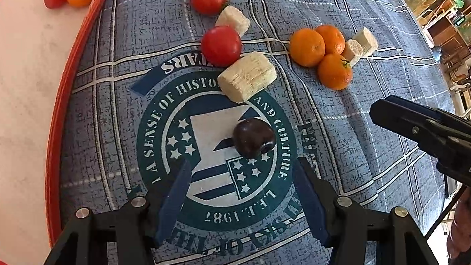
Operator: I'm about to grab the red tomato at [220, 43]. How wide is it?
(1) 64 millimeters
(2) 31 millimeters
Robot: (2) 31 millimeters
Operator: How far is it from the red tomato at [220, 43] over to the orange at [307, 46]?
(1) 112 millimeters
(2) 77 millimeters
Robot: (2) 77 millimeters
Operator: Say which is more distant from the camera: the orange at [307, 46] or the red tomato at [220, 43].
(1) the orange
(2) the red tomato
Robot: (1) the orange
